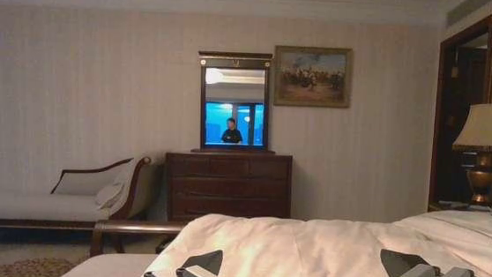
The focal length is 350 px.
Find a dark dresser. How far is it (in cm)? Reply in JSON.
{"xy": [242, 183], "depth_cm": 317.0}
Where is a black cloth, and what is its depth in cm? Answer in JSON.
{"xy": [232, 137], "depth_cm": 355.7}
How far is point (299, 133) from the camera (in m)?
3.630
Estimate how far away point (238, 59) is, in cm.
346.3
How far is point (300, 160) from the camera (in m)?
3.658
